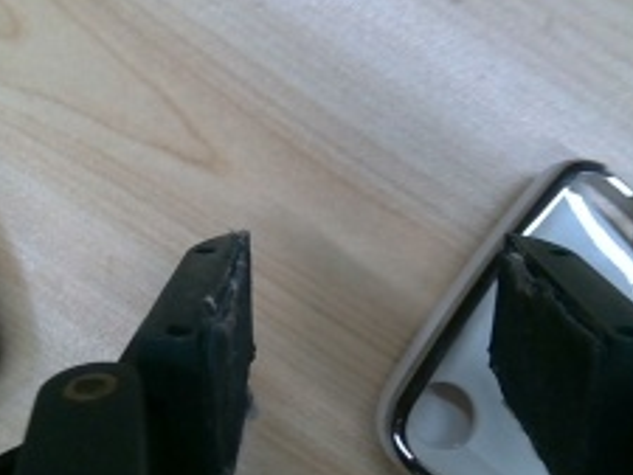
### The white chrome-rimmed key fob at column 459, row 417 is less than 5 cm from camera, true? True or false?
false

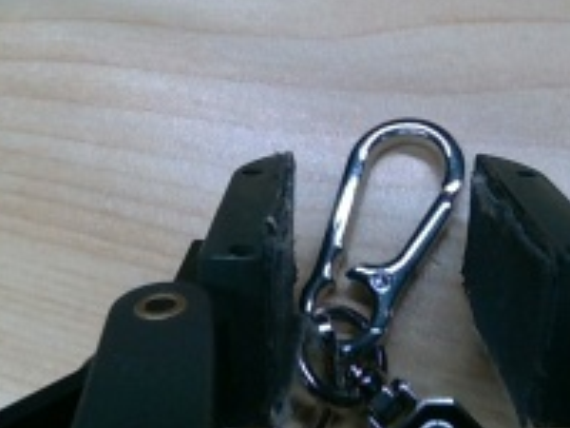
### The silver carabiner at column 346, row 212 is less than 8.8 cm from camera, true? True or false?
false

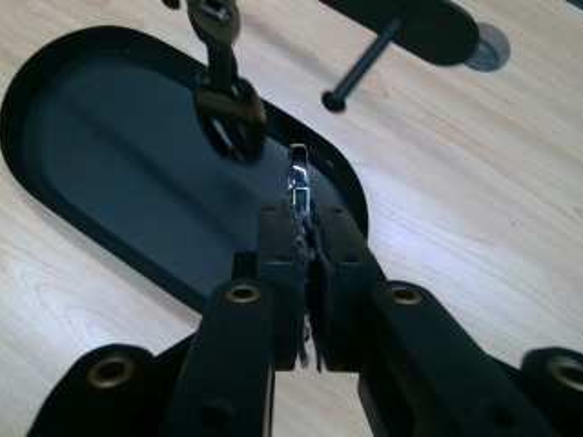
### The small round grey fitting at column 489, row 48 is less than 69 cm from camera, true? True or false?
true

